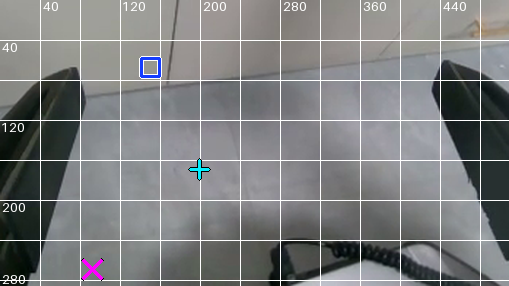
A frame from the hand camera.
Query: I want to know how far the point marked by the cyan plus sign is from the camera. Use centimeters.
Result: 86.1 cm
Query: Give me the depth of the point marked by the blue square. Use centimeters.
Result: 70.9 cm
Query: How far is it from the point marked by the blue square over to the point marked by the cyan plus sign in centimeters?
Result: 22.9 cm
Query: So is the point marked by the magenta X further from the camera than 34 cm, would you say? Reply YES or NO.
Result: YES
